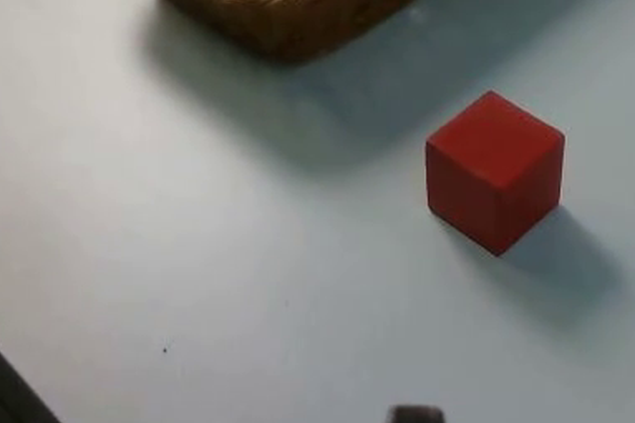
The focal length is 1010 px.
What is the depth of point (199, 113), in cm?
58.7
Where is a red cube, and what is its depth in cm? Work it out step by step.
Position in the image: (496, 161)
Endpoints: (456, 226), (531, 115)
Size in the image = √((531 − 456)² + (226 − 115)²) = 134 px
Physical size ≈ 6.7 cm
Distance = focal length × physical size / size in the image = 1010 × 6.7 / 134 = 50.5 cm
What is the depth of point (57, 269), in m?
0.513
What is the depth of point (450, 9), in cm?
64.2
